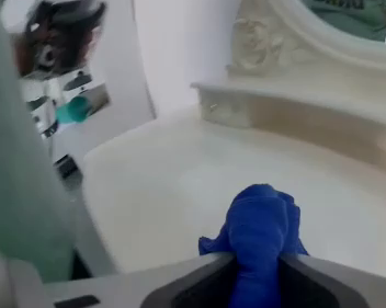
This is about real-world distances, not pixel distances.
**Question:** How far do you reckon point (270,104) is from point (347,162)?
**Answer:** 22.3 centimetres

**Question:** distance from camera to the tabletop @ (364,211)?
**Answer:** 10.8 centimetres

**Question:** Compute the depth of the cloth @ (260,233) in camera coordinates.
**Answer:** 8.7 centimetres

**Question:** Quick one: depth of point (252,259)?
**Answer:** 8.3 centimetres

